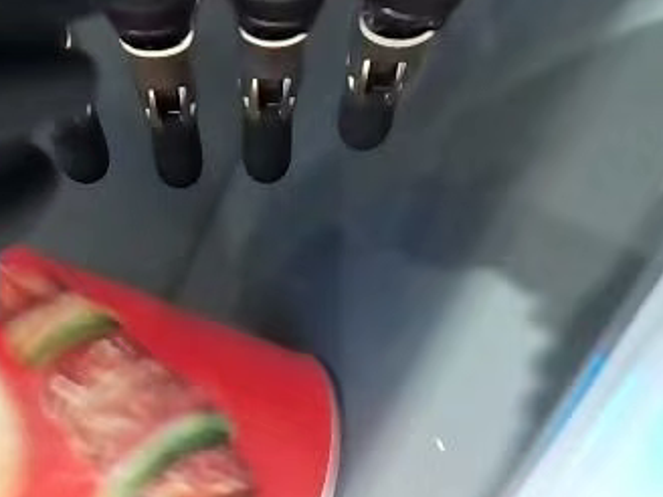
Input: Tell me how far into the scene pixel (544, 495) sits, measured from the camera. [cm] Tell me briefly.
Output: From the viewpoint of this photo, pixel (544, 495) is 10.4 cm away.
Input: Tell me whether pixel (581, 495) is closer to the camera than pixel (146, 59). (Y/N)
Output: Y
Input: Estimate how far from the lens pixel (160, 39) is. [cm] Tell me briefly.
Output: The estimated depth of pixel (160, 39) from the camera is 12.8 cm.
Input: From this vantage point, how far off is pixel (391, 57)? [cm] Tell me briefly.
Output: The distance from the camera to pixel (391, 57) is 13.1 cm.
